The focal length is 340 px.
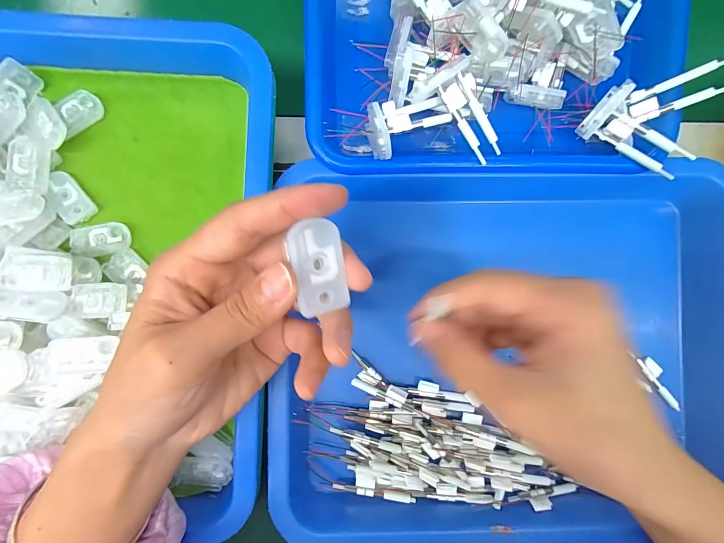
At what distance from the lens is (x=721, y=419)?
0.788 feet

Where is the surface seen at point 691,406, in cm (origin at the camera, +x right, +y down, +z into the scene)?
(24.8, 10.1, 25.5)

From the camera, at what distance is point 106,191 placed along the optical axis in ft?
0.790

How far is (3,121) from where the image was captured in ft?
0.727

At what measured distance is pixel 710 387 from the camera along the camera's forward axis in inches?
9.64

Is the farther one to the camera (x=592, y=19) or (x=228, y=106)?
(x=228, y=106)

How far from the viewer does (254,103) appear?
0.716 feet

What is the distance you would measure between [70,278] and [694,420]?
445 mm

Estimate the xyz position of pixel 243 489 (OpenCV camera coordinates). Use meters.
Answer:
(-0.075, 0.139, 0.217)

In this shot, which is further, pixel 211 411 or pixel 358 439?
pixel 358 439

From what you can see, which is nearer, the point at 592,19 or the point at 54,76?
the point at 592,19

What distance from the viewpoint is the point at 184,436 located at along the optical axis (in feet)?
0.501

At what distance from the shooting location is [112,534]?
0.165 metres

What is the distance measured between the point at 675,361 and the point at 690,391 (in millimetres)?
22

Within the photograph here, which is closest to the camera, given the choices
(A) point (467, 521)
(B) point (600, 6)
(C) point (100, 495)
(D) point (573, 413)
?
(D) point (573, 413)

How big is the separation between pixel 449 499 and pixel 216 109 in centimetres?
32.4

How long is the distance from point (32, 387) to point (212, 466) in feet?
0.382

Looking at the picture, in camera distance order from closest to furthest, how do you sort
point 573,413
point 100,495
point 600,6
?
1. point 573,413
2. point 100,495
3. point 600,6

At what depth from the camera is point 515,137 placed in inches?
9.73

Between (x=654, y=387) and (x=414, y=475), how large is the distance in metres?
0.194

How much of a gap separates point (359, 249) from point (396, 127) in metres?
0.087

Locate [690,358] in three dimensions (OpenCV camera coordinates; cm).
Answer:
(24.7, 6.5, 25.5)

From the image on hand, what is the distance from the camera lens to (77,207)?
0.232 metres
